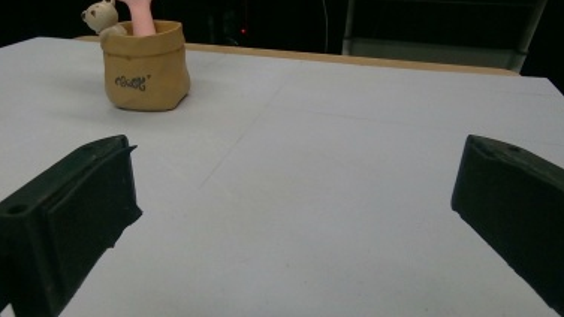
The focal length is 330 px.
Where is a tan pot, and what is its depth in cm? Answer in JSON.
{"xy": [148, 82], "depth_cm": 30.6}
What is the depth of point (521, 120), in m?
0.294
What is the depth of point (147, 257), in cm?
17.7
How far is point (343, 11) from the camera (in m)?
1.665
